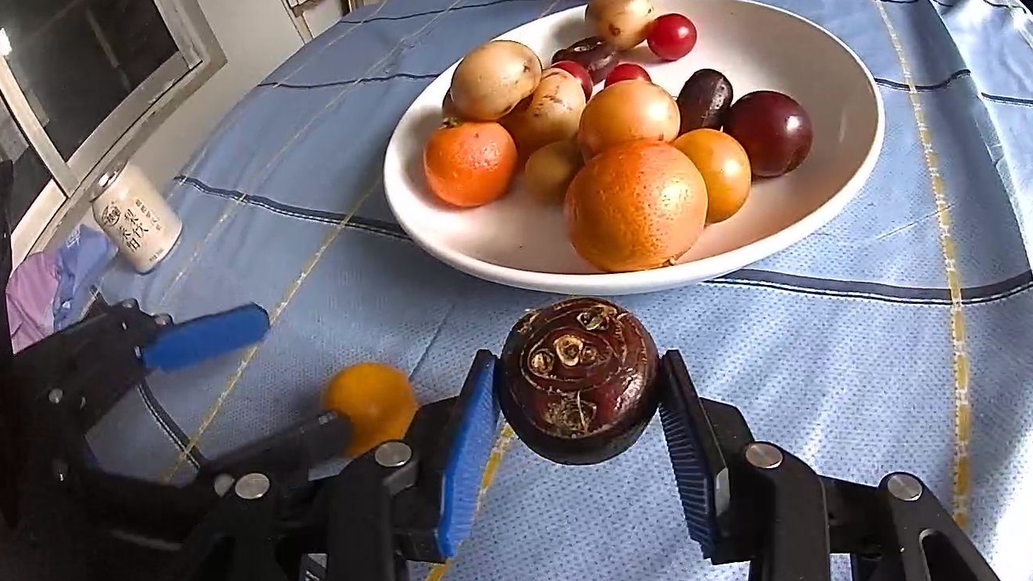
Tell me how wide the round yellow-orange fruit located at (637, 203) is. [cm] Just about 4.6 centimeters.
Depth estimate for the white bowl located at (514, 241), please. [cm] 21.4 centimeters from the camera.
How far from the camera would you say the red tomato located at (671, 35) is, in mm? That's 284 millimeters.
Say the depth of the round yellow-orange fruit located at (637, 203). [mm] The camera is 143 millimeters from the round yellow-orange fruit located at (637, 203).
